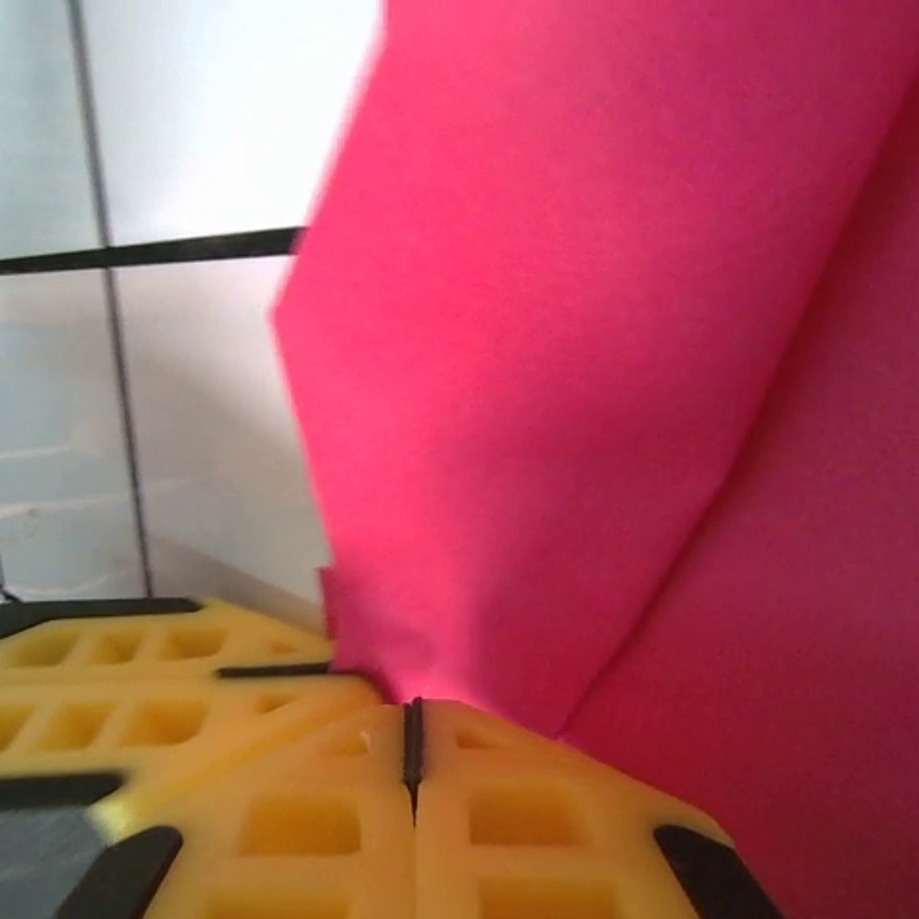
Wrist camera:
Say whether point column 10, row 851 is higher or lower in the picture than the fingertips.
Lower
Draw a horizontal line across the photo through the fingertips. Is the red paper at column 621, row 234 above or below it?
Above
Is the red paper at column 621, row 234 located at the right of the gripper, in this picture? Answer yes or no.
Yes
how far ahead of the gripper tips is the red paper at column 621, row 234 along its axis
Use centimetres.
Approx. 0.6 cm
